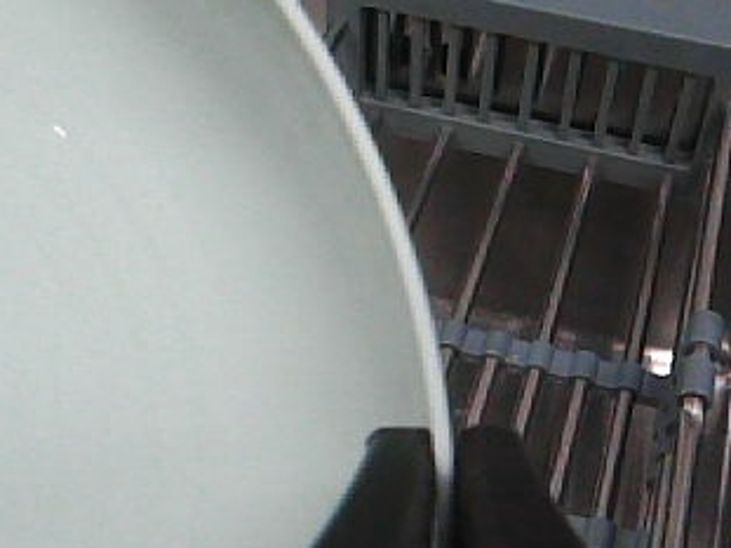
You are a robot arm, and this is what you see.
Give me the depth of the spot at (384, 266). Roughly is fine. Roughly 13 cm
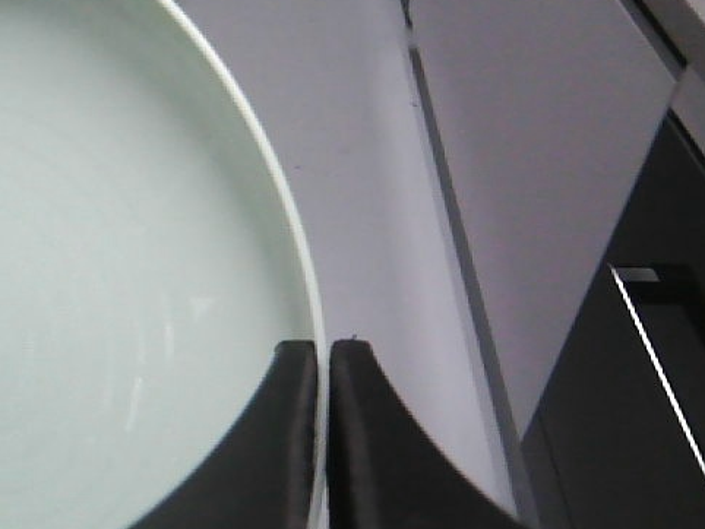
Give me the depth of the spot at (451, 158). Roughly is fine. Roughly 160 cm
